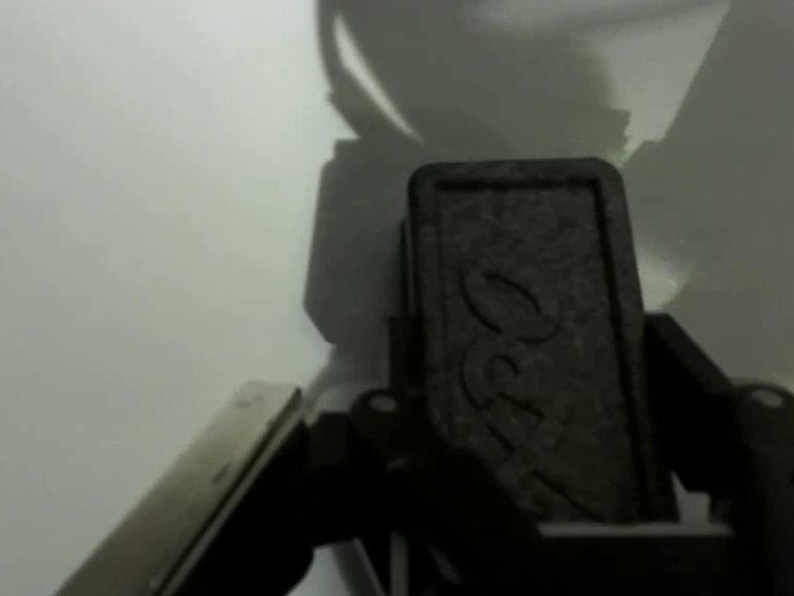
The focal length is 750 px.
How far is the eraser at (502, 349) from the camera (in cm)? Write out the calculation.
Physical size ≈ 4.7 cm
Edges: (404, 366), (643, 326)
Size in the image = √((643 − 404)² + (366 − 326)²) = 242 px
Distance = focal length × physical size ÷ size in the image = 750 × 4.7 ÷ 242 = 14.6 cm
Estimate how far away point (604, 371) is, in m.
0.145
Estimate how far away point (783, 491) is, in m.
0.095
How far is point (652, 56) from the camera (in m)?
0.206
